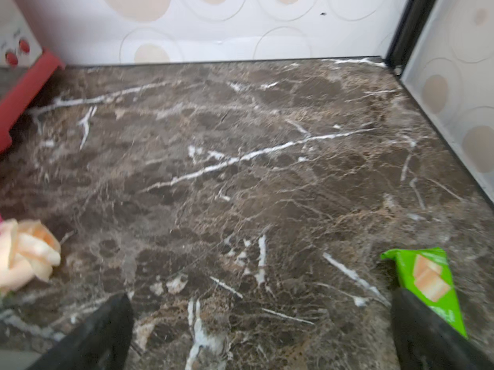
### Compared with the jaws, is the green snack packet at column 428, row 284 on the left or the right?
right

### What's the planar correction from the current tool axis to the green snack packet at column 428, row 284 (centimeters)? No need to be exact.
right 12, down 8

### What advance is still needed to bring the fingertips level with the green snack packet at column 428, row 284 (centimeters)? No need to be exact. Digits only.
7

